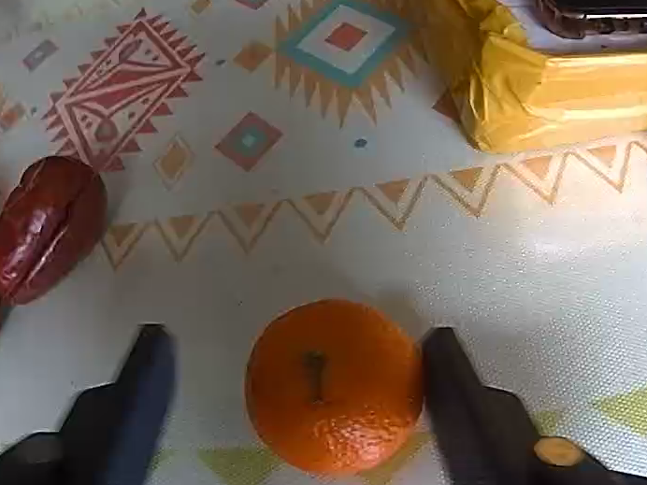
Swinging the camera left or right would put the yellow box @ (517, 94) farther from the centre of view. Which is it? Left.
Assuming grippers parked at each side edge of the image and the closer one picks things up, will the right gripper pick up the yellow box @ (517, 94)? Yes.
